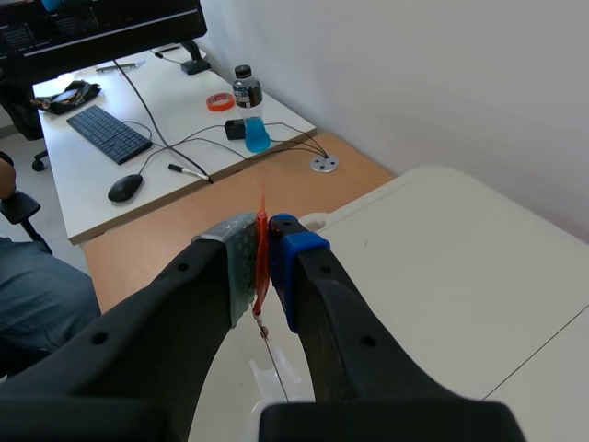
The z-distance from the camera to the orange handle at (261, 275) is 127 millimetres.
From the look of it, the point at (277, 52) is 1092 millimetres from the camera.
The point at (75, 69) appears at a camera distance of 1095 millimetres.
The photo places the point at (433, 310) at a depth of 383 millimetres.
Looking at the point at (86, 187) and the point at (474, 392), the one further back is the point at (86, 187).
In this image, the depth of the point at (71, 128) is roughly 1206 millimetres.
